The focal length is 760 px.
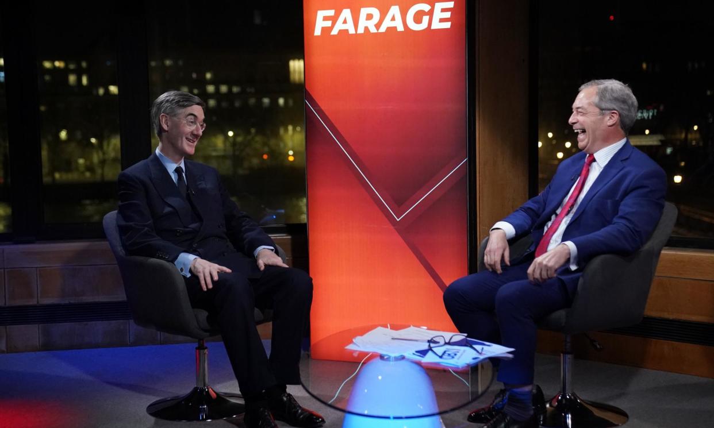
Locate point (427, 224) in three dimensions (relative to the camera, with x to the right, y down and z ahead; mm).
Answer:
(370, 54, 3947)

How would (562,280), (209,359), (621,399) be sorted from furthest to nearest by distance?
(209,359)
(621,399)
(562,280)

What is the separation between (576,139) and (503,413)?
214cm

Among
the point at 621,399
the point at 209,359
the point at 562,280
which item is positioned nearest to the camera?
the point at 562,280

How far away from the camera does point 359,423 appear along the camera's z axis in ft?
7.41

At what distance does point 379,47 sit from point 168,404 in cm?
204

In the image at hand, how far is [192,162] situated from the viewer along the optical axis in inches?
140

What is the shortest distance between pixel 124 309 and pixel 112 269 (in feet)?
0.82

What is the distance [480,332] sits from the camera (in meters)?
3.17

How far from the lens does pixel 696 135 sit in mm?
4102

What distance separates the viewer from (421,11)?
12.7ft

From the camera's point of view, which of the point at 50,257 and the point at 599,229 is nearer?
the point at 599,229

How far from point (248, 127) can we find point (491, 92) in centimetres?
168

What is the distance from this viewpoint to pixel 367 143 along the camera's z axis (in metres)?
3.97

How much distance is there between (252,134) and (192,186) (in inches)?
62.9

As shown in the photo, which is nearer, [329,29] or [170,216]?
[170,216]

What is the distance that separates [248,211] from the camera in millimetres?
4988

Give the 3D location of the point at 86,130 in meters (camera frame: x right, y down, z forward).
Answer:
(-1.70, -0.53, 4.77)

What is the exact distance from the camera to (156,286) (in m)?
3.07

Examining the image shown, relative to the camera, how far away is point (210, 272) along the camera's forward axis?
10.1ft

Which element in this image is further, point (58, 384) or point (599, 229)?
point (58, 384)

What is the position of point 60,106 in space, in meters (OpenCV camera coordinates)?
(-1.84, -0.67, 4.71)

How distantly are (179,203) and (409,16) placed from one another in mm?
1531
